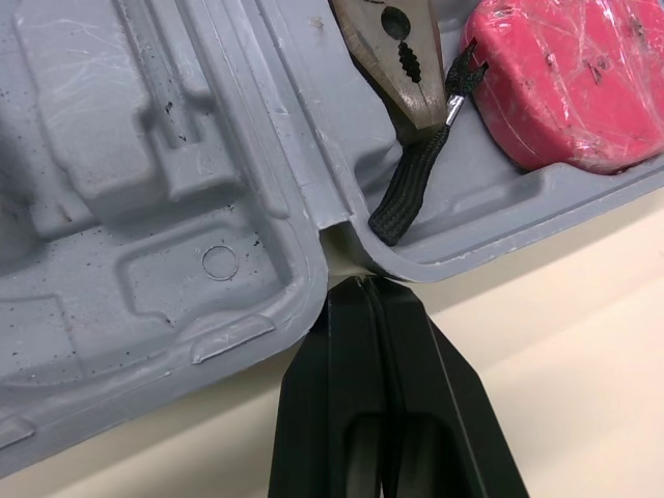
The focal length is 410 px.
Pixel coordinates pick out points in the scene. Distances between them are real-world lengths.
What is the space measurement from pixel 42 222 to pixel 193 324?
1.56 inches

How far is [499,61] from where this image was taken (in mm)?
102

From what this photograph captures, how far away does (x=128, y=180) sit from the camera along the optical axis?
78mm

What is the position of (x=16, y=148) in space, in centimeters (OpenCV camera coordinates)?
(-6.1, -2.0, 7.7)

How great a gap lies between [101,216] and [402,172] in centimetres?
6.5

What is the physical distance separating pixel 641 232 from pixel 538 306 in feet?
0.153

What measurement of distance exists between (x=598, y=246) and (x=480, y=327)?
48 mm

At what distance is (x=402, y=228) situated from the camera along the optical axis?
3.33 inches

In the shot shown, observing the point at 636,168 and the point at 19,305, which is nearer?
the point at 19,305

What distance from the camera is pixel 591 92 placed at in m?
0.102

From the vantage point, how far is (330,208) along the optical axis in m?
0.083

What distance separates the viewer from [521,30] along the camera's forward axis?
102mm

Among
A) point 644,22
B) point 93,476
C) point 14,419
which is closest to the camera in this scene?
point 14,419

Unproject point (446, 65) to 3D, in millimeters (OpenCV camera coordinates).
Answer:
(32, -52, 113)

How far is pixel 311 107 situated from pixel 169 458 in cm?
8.3

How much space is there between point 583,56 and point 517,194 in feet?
0.130

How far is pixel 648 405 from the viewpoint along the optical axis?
0.383 feet

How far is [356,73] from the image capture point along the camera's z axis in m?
0.093

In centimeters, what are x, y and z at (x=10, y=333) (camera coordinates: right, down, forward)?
(-6.5, 1.7, 8.0)

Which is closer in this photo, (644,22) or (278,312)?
(278,312)

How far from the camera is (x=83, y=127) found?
7.8cm

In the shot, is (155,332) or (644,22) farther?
(644,22)

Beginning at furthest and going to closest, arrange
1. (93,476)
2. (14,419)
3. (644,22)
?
(644,22) > (93,476) > (14,419)
